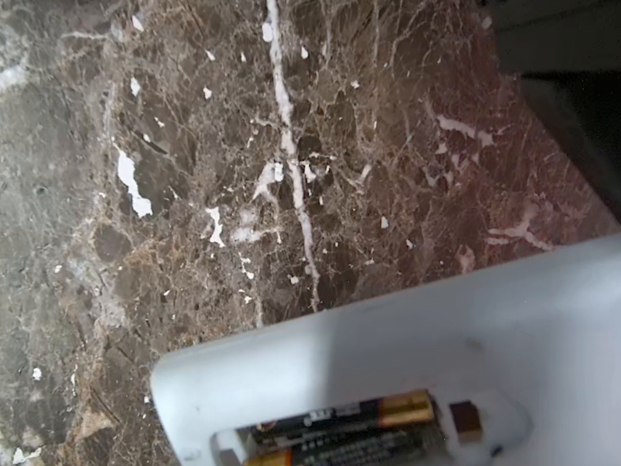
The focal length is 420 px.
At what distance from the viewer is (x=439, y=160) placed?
25.1 cm

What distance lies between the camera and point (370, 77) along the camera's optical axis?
233 mm

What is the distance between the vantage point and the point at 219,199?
0.690ft

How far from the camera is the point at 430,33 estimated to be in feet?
0.798

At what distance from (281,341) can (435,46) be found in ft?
0.682

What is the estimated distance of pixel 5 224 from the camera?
0.178 meters

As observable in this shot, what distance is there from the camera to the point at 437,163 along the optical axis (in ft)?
0.821

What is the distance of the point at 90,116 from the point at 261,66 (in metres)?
0.085

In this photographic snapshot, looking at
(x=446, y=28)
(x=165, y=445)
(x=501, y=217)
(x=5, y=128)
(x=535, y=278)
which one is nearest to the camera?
(x=535, y=278)

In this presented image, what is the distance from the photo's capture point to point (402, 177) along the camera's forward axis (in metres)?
0.244

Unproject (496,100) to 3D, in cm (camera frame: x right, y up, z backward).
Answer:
(10.6, 7.1, -26.0)

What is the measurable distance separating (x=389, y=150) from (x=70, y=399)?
205 millimetres

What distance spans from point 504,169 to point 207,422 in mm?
235

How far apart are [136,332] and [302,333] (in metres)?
0.142

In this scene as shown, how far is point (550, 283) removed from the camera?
3.19 inches

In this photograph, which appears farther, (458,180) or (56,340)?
(458,180)

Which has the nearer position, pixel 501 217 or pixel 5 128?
pixel 5 128

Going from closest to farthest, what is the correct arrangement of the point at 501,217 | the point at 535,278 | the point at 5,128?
the point at 535,278, the point at 5,128, the point at 501,217

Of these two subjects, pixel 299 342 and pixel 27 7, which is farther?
pixel 27 7

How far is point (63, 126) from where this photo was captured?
0.184 metres

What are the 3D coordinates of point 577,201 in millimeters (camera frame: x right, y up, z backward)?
(168, 18, -286)

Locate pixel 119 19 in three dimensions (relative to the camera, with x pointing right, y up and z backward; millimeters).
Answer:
(-88, 91, -190)

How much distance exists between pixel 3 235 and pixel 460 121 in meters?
0.244
